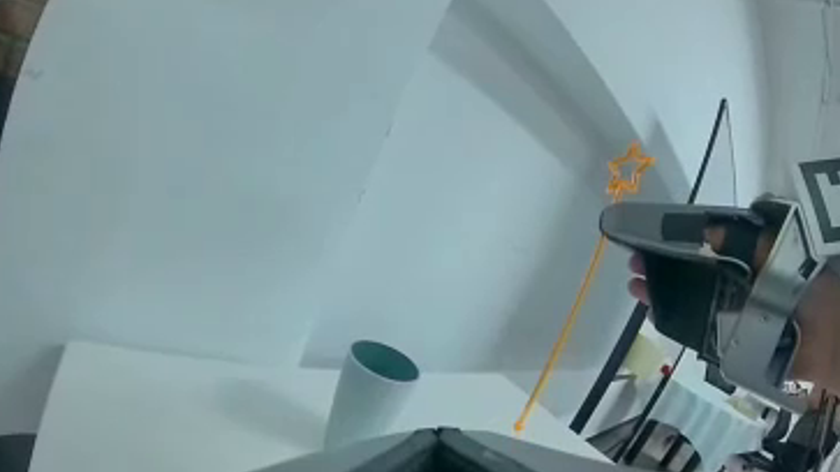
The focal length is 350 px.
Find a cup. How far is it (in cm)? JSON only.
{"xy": [371, 389], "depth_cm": 31.4}
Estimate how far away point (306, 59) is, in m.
0.337
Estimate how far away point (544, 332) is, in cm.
116.0
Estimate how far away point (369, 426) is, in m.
0.322
